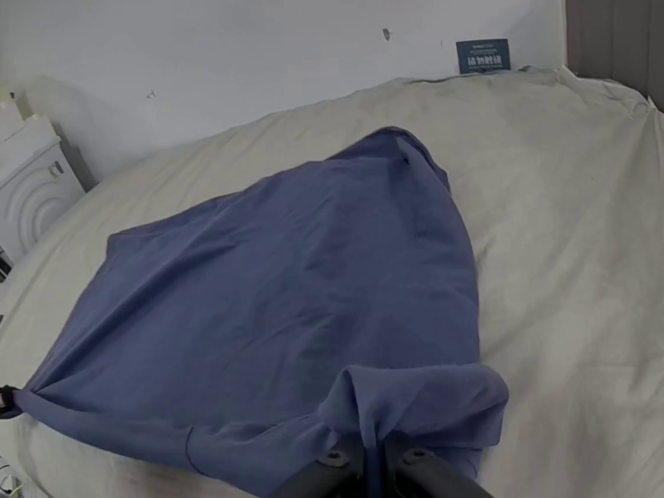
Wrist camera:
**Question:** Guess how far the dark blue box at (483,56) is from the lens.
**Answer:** Depth: 908mm.

